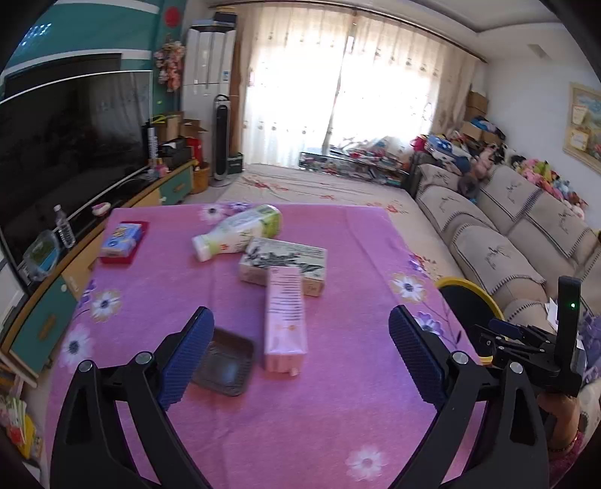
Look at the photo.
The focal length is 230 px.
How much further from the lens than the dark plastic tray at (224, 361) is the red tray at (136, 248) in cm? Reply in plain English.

It's 11.5cm deeper.

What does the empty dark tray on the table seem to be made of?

The empty dark tray seems to be made of plastic.

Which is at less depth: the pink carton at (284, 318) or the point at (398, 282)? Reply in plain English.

It looks like the pink carton at (284, 318) is nearer.

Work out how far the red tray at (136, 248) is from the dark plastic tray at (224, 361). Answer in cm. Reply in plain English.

About 26.7cm apart.

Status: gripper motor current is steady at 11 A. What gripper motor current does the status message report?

The status message reports a gripper motor current of 11 A.

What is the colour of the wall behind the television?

The wall behind the television is mainly teal green.

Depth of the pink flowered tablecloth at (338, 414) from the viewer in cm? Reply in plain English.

Roughly 19.1cm from the viewpoint.

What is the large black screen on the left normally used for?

It is normally used for watching television programmes and other video.

